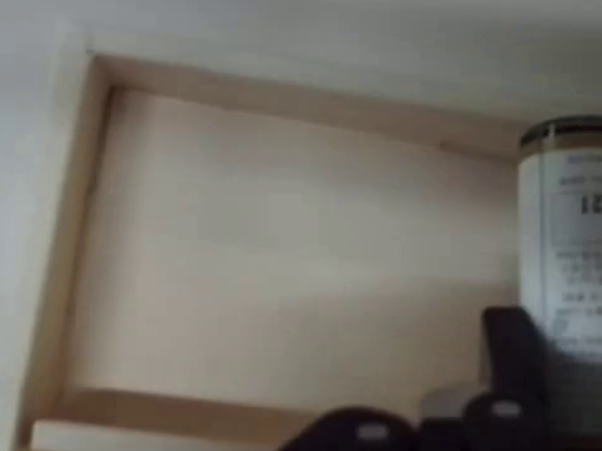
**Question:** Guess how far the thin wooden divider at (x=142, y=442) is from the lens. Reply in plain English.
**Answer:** Seen from the camera, the thin wooden divider at (x=142, y=442) lies at a depth of 20.8 centimeters.

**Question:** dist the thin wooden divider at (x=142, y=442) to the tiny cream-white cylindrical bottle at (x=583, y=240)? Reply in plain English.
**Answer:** The distance of the thin wooden divider at (x=142, y=442) from the tiny cream-white cylindrical bottle at (x=583, y=240) is about 10.8 centimeters.

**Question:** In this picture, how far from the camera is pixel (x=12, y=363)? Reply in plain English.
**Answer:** Pixel (x=12, y=363) sits 21.5 centimeters from the camera.

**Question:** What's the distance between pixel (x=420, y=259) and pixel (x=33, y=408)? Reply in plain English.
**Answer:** The distance of pixel (x=420, y=259) from pixel (x=33, y=408) is about 9.6 centimeters.

